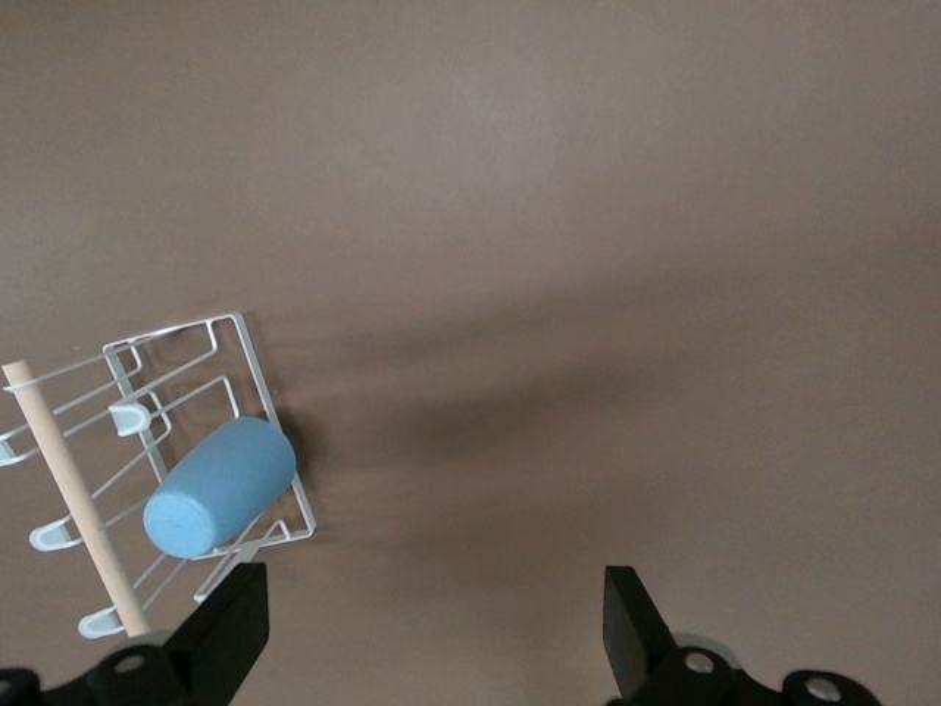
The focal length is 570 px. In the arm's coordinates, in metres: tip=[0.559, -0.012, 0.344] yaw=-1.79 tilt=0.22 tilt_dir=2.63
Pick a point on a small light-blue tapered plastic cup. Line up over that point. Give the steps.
Small light-blue tapered plastic cup: at (243, 464)
Going straight down, the gripper lands at: (488, 310)
Error right in the picture ≈ -0.193 m
Error up in the picture ≈ -0.102 m
Picture right, in the arm's axes = (cos(yaw), sin(yaw)) = (cos(-1.79), sin(-1.79)) = (-0.217, -0.976)
Picture up, in the arm's axes = (-sin(yaw), cos(yaw)) = (0.976, -0.217)
Move = error right * picture right + error up * picture up = -0.193 * (-0.217, -0.976) + (-0.102) * (0.976, -0.217) = (-0.058, 0.211) m
Goal = tip + move = (0.559, -0.012) + (-0.058, 0.211) = (0.501, 0.199) m
Distance to move = sqrt((-0.058)^2 + 0.211^2) = 0.219 m
Lined up before moving (within 0.02 m)? 0.219 >= 0.02, so no
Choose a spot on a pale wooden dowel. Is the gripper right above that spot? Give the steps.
Pale wooden dowel: at (37, 412)
Going straight down, the gripper lands at: (488, 310)
Error right in the picture ≈ -0.277 m
Error up in the picture ≈ -0.024 m
Picture right, in the arm's axes = (cos(yaw), sin(yaw)) = (cos(-1.79), sin(-1.79)) = (-0.217, -0.976)
Picture up, in the arm's axes = (-sin(yaw), cos(yaw)) = (0.976, -0.217)
Move = error right * picture right + error up * picture up = -0.277 * (-0.217, -0.976) + (-0.024) * (0.976, -0.217) = (0.037, 0.276) m
Goal = tip + move = (0.559, -0.012) + (0.037, 0.276) = (0.596, 0.264) m
Distance to move = sqrt(0.037^2 + 0.276^2) = 0.278 m
Lined up (within 0.02 m)? 0.278 >= 0.02, so no
